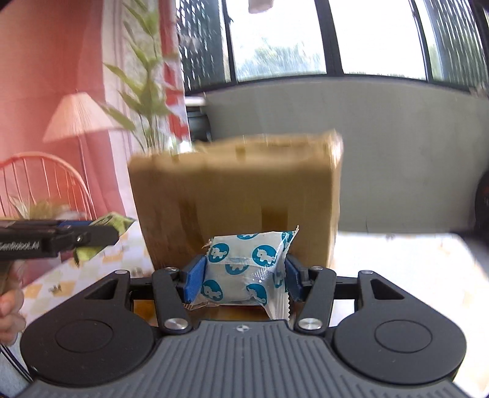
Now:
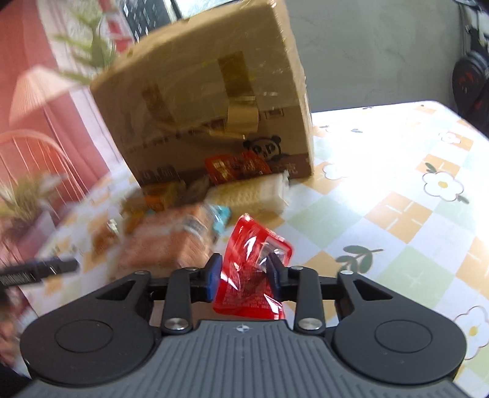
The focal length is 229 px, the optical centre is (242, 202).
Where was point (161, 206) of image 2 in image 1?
hidden
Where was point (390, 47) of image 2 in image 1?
[424, 152]
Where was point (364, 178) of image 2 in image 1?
hidden
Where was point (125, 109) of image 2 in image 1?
[158, 207]
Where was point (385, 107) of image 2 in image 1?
[405, 244]
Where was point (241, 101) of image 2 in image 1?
hidden
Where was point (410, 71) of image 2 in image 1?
[438, 179]
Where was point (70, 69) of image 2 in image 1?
[116, 107]
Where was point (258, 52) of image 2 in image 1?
[304, 217]
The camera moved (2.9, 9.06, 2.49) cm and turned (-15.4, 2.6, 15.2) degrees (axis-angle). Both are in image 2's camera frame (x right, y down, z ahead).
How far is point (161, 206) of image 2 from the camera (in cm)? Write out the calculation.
Same point in image 1: hidden, so can't triangulate
Depth by eye ≈ 31.2 cm
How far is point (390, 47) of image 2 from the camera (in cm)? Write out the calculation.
Same point in image 1: (424, 152)
Lens distortion: too large to triangulate
Depth by eye ≈ 98.4 cm
